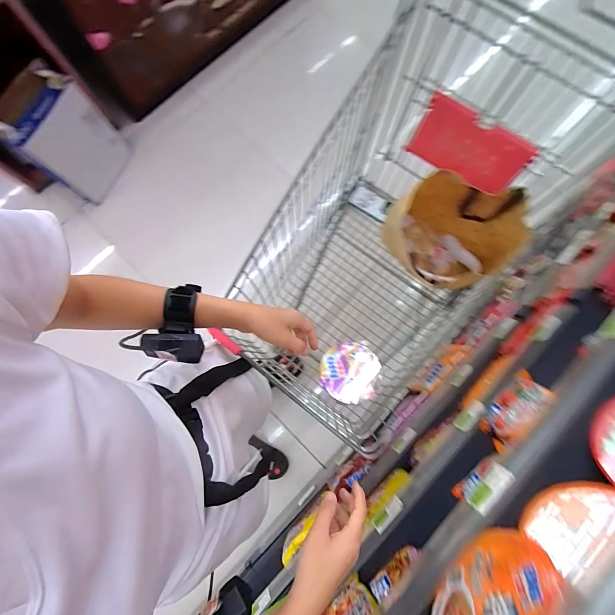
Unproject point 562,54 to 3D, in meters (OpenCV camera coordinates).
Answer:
(0.441, -0.438, 0.550)

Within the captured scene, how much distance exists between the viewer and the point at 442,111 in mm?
729

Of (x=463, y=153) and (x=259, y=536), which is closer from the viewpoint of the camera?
(x=463, y=153)

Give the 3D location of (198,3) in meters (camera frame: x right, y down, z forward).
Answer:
(-0.466, -1.305, 1.363)

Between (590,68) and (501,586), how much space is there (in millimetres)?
807

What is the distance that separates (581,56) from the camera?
0.538 meters

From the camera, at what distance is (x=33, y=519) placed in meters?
0.157

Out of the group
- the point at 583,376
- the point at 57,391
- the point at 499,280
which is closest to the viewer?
the point at 57,391

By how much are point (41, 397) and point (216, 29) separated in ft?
6.273

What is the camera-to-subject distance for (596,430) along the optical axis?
51.6 centimetres

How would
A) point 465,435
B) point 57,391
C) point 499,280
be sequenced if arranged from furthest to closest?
1. point 499,280
2. point 465,435
3. point 57,391

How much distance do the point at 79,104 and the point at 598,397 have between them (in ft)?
5.991

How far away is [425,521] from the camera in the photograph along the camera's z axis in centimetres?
67.8

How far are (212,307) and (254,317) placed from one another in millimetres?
54

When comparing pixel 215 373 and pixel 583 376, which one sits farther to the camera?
pixel 583 376

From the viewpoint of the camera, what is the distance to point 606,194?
1.131m

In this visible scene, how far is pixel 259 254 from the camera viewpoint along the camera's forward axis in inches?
24.92

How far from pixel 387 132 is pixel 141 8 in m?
1.170

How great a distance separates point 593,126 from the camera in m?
0.592

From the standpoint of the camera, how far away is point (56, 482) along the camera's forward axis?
170 millimetres

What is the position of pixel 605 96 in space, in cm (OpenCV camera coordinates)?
(51.5, -36.4, 55.0)

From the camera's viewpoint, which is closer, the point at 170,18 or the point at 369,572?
the point at 369,572

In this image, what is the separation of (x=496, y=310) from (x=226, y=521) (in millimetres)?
1138
